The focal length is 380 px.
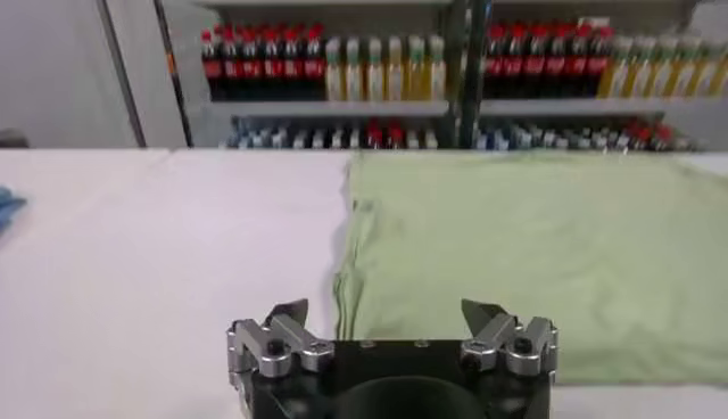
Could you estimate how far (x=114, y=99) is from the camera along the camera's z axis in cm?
197.9

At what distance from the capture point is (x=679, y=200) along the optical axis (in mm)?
512

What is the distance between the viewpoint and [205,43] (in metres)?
1.280

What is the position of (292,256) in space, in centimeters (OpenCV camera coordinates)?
(-7.8, 4.4, 40.9)

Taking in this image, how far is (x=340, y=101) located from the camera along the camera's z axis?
133.3cm

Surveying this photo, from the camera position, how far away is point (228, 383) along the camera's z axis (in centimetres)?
27.5

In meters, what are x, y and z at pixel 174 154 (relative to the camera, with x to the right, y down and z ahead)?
(-0.347, -0.112, 0.682)

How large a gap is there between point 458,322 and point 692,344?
18.7 centimetres

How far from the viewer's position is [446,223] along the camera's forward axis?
0.465 meters

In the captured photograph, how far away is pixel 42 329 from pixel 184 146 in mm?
1947

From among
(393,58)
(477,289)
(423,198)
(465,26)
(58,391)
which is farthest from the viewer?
(393,58)

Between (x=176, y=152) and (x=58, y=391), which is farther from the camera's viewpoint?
(x=176, y=152)

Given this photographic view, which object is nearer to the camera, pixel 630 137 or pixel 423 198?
pixel 423 198

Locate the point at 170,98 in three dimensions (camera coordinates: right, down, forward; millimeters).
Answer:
(-1018, -613, 1955)

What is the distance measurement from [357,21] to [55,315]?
1.477 m

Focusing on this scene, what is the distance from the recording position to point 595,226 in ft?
1.506

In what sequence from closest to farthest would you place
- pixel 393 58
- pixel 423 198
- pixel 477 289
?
pixel 477 289
pixel 423 198
pixel 393 58

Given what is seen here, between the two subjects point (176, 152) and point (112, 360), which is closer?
point (112, 360)

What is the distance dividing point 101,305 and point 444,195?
1.370 feet

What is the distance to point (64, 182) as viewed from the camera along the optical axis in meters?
0.577

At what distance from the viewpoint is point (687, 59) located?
4.093ft

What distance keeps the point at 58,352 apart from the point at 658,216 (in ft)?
2.154

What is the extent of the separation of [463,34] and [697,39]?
2.648ft
